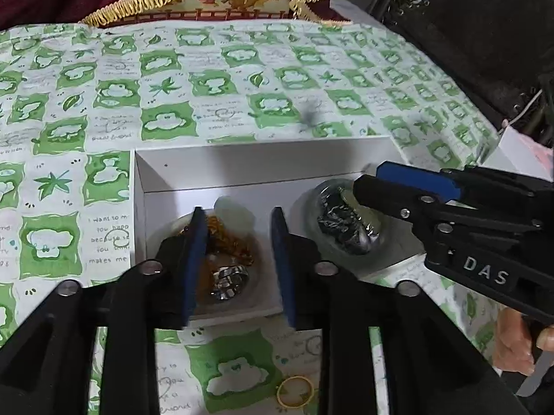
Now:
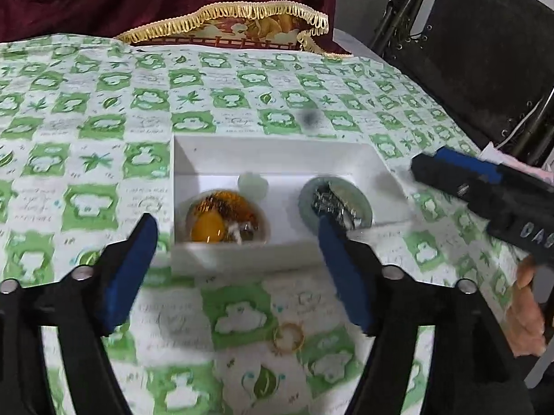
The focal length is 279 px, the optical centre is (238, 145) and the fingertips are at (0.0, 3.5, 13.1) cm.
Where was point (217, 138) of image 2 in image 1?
[189, 149]
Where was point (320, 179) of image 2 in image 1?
[329, 185]
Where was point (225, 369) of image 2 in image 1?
out of view
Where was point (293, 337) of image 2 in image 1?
[300, 390]
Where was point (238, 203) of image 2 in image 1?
[223, 230]
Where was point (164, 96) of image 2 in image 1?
[134, 87]
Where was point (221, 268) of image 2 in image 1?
[208, 317]
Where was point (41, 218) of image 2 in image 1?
out of view
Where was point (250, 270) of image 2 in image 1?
[245, 317]
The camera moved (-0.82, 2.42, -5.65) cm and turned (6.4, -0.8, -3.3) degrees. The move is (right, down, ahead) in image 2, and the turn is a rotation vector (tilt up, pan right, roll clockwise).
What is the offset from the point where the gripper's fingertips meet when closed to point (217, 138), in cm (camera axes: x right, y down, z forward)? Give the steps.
Match in image 1: (189, 149)
Lens distortion: small
Without the rotation = (189, 149) rotated by (-6.4, 0.8, 3.3) degrees = (192, 178)
Parallax in y = 178 - 138 = 40 px
Pixels from centre = 178 - 145 = 33 px
Depth = (focal length * move down - pixels from centre * move ahead) / parallax = (279 * 2.42 - 33 * (-5.65)) / 40 = (675.18 - (-186.45)) / 40 = 861.63 / 40 = 21.5 cm
Right of the camera = (x - centre x) * depth / focal length = (217 - 238) * 21.5 / 279 = -1.6 cm
Down from the camera = (y - centre y) * depth / focal length = (138 - 145) * 21.5 / 279 = -0.5 cm
From the fingertips = (right, down, depth) - fingertips = (-1.6, -0.5, 21.5) - (0.0, 3.5, 13.1) = (-1.6, -4.0, 8.4) cm
Between the fingers? no
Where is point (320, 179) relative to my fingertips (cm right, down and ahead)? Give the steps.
Match in image 1: (329, 185)
Lens distortion: small
Without the rotation = (329, 185) rotated by (-6.4, 0.8, 3.3) degrees = (332, 223)
Parallax in y = 223 - 179 = 44 px
Pixels from centre = 223 - 145 = 78 px
Depth = (focal length * move down - pixels from centre * move ahead) / parallax = (279 * 2.42 - 78 * (-5.65)) / 44 = (675.18 - (-440.7)) / 44 = 1115.88 / 44 = 25.4 cm
Right of the camera ≈ 7.7 cm
Down from the camera ≈ 3.2 cm
From the fingertips = (right, down, depth) - fingertips = (7.7, 3.2, 25.4) - (0.0, 3.5, 13.1) = (7.7, -0.3, 12.3) cm
Between the fingers? no
